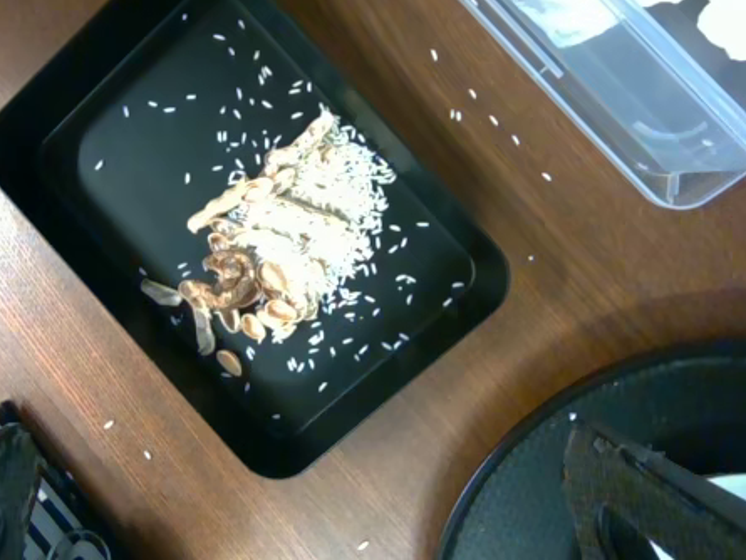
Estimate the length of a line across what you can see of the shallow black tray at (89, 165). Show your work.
Real size ~ 27.4 cm
Edge pixels: (80, 33), (400, 388)
Size in the image = sqrt((400 - 80)**2 + (388 - 33)**2) = 478 px
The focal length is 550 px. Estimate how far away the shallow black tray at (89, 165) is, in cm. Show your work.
Depth = focal length * real size / size in the image = 550 * 27.4 / 478 = 31.5 cm
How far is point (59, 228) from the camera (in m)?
0.34
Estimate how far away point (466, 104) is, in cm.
32.6
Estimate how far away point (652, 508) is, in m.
0.07
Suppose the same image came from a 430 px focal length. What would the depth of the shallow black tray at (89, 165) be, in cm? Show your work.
Depth = focal length * real size / size in the image = 430 * 27.4 / 478 = 24.6 cm
